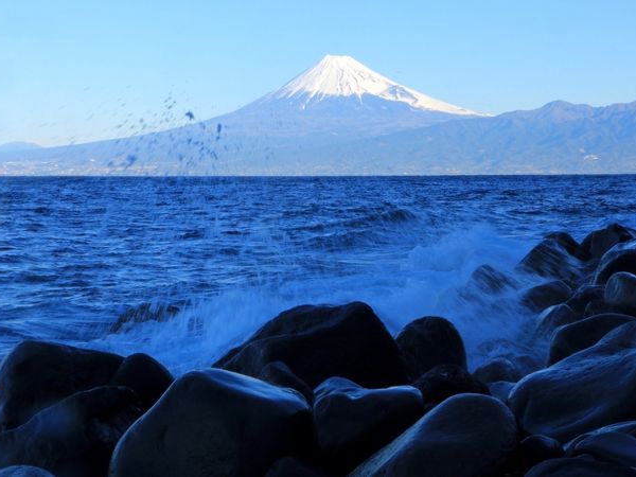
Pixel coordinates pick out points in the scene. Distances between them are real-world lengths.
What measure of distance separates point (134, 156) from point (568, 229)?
1185 cm

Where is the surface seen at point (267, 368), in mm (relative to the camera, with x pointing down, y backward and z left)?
(680, -4469, 264)

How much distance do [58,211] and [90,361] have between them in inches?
1132

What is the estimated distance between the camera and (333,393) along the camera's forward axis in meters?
3.63

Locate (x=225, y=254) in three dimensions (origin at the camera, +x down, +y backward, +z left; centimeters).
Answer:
(30, -1559, 169)

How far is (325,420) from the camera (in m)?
3.52

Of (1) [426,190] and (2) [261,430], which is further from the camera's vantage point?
(1) [426,190]

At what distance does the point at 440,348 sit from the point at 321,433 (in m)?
2.41

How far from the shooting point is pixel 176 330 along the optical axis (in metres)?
8.38

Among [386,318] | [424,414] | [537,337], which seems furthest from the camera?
[386,318]

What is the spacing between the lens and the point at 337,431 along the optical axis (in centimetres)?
346

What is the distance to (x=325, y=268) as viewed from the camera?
13000 mm

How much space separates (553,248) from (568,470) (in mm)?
10127

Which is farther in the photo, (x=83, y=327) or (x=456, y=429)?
(x=83, y=327)

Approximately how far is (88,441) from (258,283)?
24.8 feet

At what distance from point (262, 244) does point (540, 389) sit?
1383 cm

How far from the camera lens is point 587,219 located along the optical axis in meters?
26.0

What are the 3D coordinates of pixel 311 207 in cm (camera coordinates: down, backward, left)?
(-120, -3278, 26)

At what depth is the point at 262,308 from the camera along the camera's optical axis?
9016 mm

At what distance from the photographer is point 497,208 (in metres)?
30.9

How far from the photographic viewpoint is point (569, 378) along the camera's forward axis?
13.1ft

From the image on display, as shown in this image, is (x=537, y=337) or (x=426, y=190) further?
(x=426, y=190)

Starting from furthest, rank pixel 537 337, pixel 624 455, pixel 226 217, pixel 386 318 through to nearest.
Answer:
1. pixel 226 217
2. pixel 386 318
3. pixel 537 337
4. pixel 624 455
